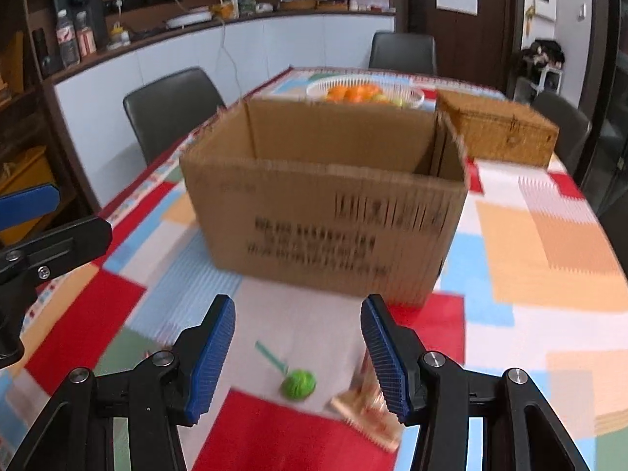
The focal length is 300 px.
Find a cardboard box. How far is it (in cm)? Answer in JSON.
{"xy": [322, 195], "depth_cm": 21.7}
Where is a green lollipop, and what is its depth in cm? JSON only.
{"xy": [297, 387], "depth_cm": 21.2}
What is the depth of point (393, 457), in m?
0.17
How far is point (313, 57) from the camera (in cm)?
185.0
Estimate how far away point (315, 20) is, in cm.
167.6
